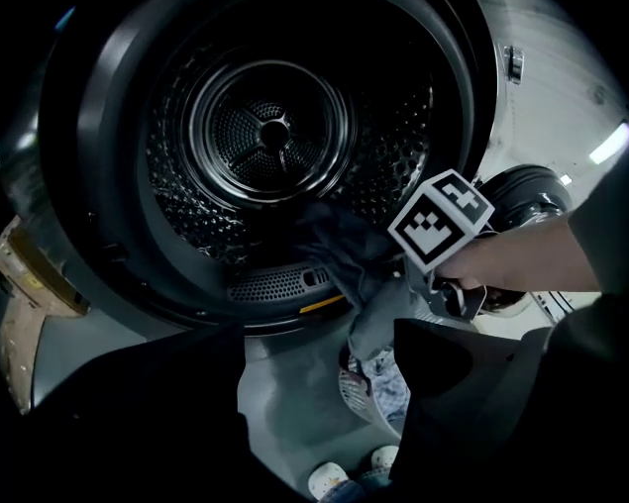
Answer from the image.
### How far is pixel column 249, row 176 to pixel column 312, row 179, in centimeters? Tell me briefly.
From pixel column 249, row 176 to pixel column 312, row 179 it is 23.7 cm.

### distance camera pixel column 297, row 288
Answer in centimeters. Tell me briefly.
The camera is separated from pixel column 297, row 288 by 24.0 cm.

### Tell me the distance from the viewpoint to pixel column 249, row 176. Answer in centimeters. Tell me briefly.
The range from the camera to pixel column 249, row 176 is 46.5 cm.

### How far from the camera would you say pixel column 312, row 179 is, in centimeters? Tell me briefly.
Along the camera's viewing axis, pixel column 312, row 179 is 55.5 cm out.

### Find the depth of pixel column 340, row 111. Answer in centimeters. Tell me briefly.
The distance between the lens and pixel column 340, row 111 is 38.7 cm.

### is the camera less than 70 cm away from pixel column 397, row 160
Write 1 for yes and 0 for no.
1

